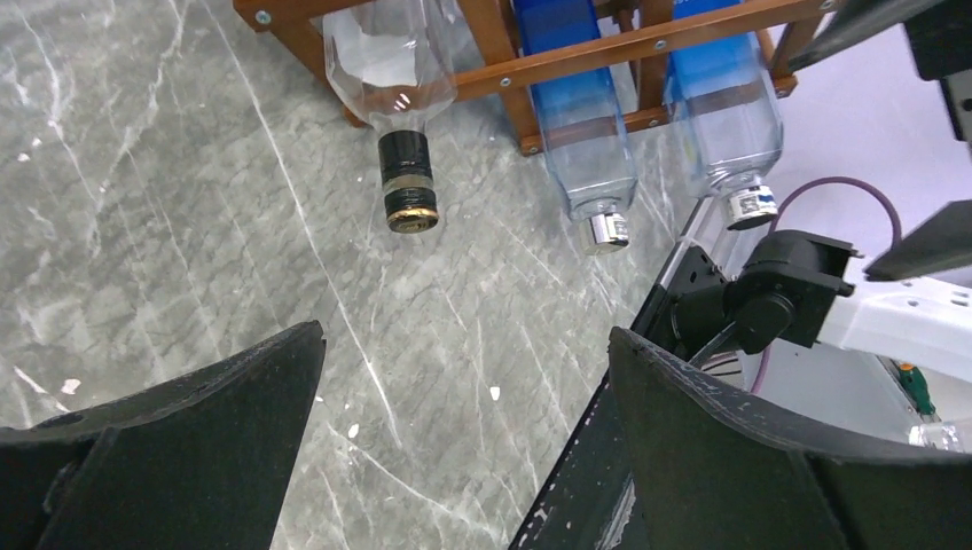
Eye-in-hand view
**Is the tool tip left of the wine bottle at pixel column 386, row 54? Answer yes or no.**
no

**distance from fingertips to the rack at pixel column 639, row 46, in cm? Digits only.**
26.7

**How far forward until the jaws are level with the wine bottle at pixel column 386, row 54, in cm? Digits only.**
18.6

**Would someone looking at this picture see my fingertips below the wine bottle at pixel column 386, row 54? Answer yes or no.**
yes

